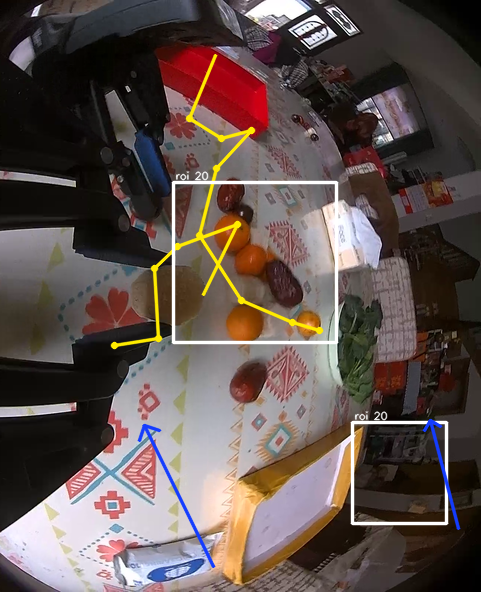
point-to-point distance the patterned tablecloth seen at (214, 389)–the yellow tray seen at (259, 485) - 12.6 centimetres.
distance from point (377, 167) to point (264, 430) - 301.2 centimetres.
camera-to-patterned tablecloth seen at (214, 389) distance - 19.7 centimetres.
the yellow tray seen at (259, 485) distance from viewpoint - 17.4 centimetres.
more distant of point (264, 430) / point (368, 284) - Point (368, 284).
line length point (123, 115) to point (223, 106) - 16.0 centimetres.
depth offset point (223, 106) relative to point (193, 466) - 9.2 centimetres.
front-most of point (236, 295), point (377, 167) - Point (236, 295).
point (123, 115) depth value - 17.5 centimetres.
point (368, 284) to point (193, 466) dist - 62.7 centimetres.
